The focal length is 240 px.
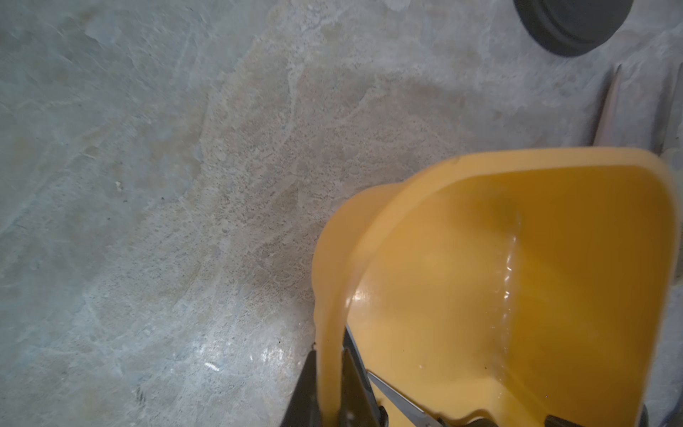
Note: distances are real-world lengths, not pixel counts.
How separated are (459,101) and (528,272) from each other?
0.132 metres

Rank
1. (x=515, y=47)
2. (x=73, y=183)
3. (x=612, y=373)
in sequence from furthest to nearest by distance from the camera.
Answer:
(x=515, y=47)
(x=612, y=373)
(x=73, y=183)

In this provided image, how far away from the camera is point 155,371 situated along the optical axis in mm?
137

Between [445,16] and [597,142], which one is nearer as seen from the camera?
[445,16]

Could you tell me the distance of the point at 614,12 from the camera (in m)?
0.181

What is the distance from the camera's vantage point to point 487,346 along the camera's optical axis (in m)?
0.193

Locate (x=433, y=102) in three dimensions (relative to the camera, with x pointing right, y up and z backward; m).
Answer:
(0.072, 0.081, -0.171)

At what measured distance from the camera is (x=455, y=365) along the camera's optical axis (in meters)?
0.185

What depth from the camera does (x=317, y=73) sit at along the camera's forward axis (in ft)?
0.501

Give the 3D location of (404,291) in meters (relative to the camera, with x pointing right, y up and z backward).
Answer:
(0.050, -0.045, -0.167)

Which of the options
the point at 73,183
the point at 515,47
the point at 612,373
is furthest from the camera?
the point at 515,47

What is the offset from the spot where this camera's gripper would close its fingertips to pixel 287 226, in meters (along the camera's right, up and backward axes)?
(-0.029, 0.048, -0.056)

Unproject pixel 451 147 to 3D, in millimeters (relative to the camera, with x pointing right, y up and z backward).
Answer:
(86, 52, -175)

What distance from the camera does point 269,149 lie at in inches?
5.82

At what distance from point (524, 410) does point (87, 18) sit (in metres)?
0.373

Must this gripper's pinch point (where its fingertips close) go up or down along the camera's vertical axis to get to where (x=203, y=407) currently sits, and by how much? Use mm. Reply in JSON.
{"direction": "down", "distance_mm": 53}

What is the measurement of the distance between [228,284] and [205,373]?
5.1 centimetres

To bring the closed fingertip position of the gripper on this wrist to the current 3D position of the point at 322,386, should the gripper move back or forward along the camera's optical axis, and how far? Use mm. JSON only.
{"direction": "back", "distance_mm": 29}

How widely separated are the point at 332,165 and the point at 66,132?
0.472 feet

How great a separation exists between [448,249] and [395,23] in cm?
15.2

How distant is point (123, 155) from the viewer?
0.132 metres

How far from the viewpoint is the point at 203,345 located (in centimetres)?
14.2

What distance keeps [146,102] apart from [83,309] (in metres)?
0.111

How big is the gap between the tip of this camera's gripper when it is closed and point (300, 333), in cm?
6.5

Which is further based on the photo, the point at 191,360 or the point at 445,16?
the point at 445,16

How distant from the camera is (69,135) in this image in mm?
126

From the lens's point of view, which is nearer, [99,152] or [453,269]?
[99,152]
